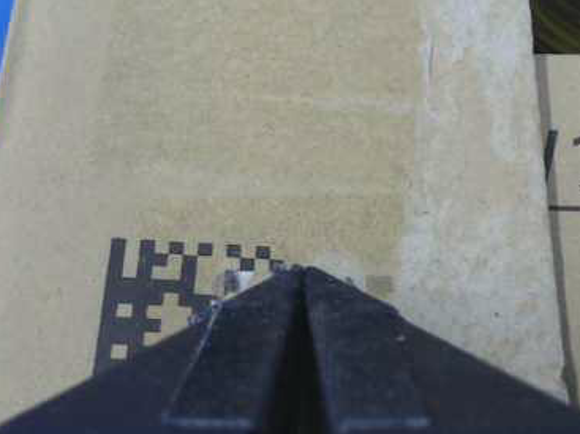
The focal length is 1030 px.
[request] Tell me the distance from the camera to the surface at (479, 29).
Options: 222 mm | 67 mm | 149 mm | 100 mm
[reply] 222 mm
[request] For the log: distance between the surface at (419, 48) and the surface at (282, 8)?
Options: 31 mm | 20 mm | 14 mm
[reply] 31 mm
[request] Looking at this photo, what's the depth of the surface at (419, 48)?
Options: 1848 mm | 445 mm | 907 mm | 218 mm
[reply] 218 mm
